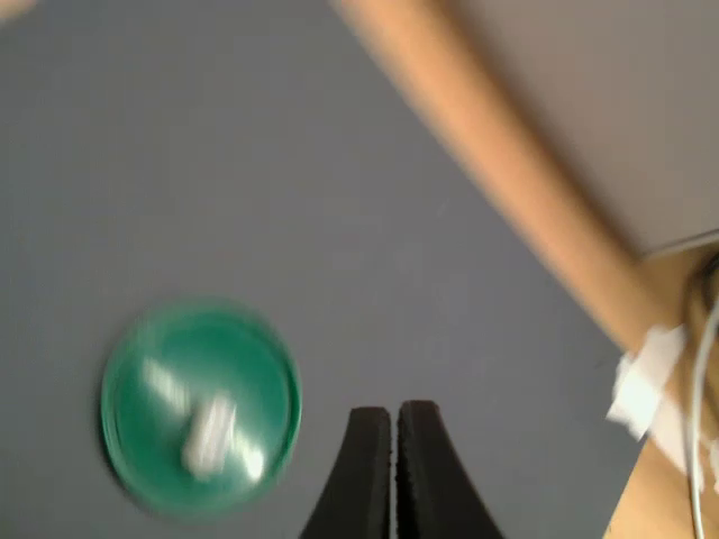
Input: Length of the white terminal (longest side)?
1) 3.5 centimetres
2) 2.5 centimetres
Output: 1
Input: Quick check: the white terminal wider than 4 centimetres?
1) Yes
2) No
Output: 2
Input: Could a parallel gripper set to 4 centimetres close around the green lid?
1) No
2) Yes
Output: 1
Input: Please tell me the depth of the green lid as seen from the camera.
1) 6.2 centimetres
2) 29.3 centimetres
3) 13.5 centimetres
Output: 2
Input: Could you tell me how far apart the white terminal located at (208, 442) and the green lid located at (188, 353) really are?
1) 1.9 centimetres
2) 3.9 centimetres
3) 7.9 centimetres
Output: 2
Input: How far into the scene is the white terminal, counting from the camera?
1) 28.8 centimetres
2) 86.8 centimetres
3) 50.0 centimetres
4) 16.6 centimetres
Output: 1
